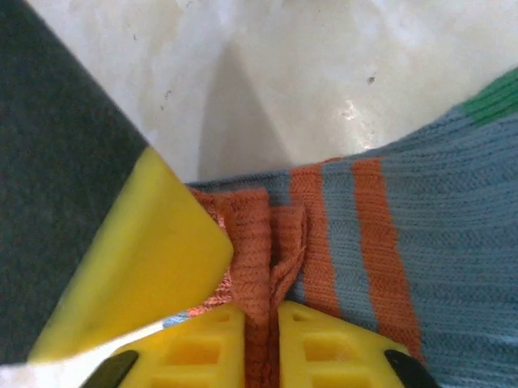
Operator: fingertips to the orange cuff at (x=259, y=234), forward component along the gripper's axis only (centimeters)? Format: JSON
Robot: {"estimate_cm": 0.6}
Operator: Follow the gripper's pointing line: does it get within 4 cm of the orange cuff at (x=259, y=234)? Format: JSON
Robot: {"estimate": true}
